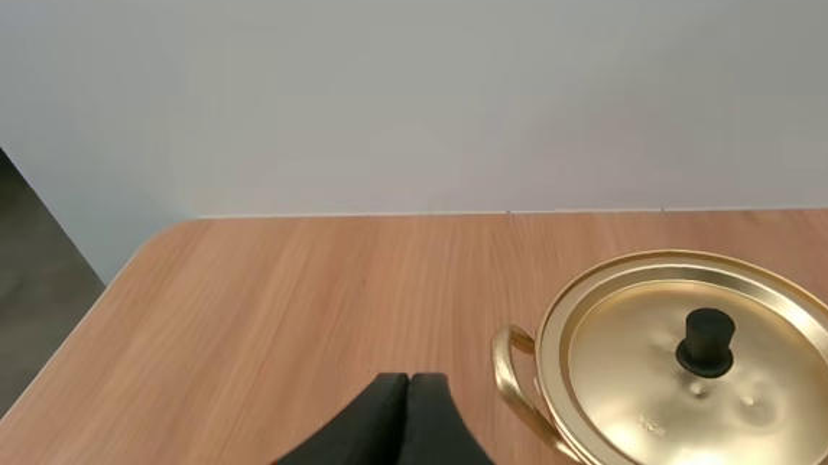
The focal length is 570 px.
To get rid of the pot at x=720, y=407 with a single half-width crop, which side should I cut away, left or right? right
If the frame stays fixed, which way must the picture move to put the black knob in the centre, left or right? left
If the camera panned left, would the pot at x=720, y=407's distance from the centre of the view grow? yes
